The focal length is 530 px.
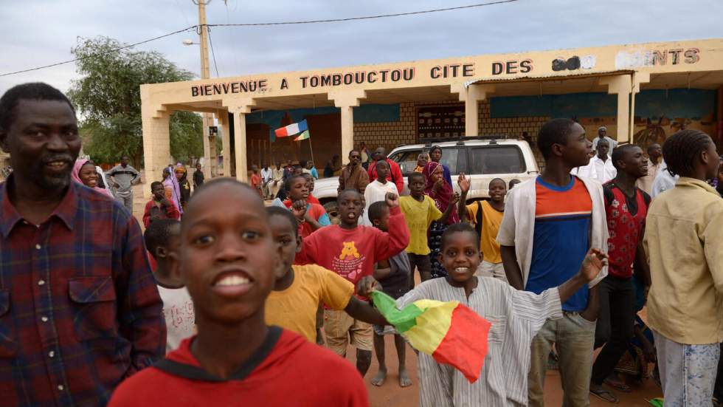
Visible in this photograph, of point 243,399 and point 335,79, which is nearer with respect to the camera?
point 243,399

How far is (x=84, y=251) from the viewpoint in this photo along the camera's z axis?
5.34 feet

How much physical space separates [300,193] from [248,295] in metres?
3.69

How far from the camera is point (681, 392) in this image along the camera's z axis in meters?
2.73

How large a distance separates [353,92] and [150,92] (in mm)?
8029

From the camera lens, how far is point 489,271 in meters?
5.14

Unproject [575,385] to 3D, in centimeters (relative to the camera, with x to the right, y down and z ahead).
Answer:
(119, 102, 294)

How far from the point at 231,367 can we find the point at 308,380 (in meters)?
0.18

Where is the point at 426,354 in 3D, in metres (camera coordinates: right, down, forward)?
(0.32, 0.74, 2.58)

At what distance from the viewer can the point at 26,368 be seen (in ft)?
5.04

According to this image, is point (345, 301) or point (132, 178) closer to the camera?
point (345, 301)

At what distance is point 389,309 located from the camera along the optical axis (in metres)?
2.21

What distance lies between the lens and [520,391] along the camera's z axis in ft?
8.46

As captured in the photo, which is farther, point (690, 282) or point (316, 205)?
point (316, 205)

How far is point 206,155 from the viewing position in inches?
898

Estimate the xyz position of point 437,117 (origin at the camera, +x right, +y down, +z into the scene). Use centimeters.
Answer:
(286, -321, 1970)

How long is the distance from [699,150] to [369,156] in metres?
14.2

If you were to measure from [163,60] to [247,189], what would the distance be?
28115 millimetres

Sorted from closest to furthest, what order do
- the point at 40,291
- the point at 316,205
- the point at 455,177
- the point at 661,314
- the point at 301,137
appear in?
the point at 40,291, the point at 661,314, the point at 316,205, the point at 455,177, the point at 301,137

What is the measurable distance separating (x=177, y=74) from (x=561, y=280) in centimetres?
2699

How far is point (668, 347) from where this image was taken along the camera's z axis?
2.84m

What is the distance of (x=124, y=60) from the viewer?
84.2ft

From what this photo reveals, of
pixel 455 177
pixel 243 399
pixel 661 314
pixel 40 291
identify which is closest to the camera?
pixel 243 399
